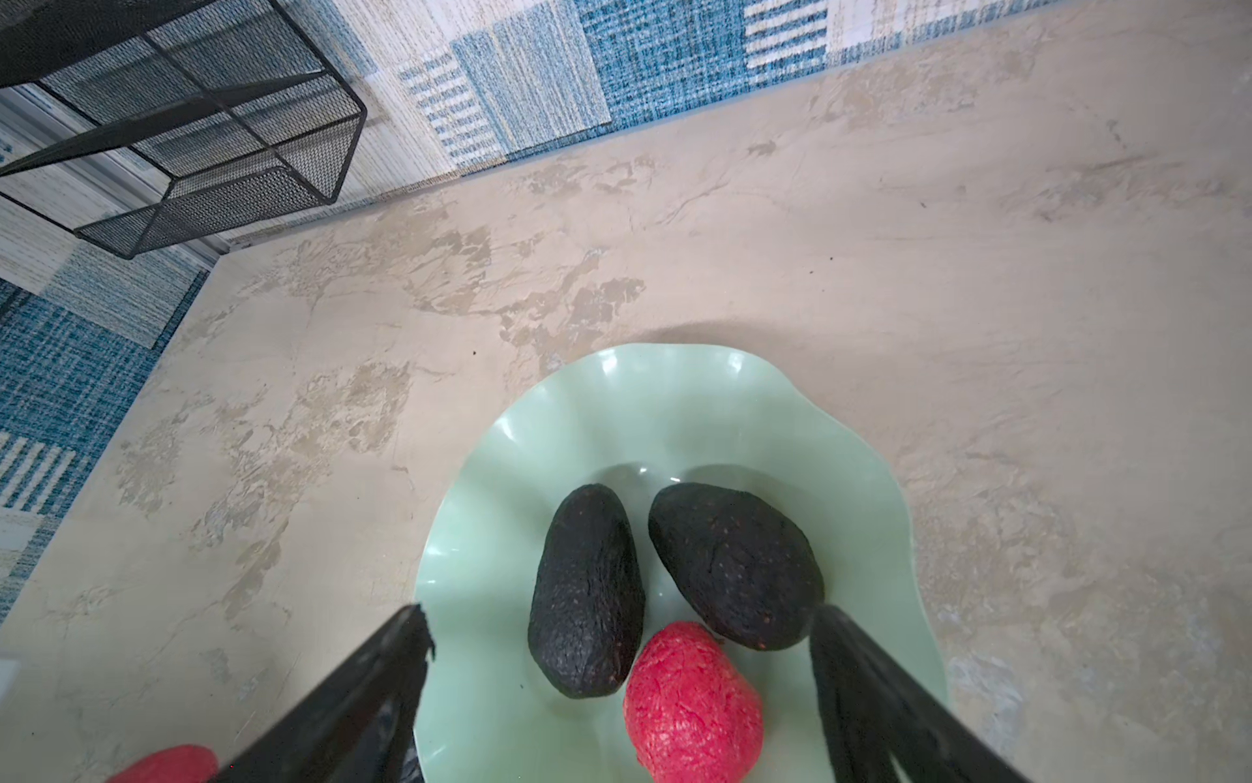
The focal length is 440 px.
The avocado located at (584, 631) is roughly 5.5 centimetres across.
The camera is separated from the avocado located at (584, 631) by 19.7 centimetres.
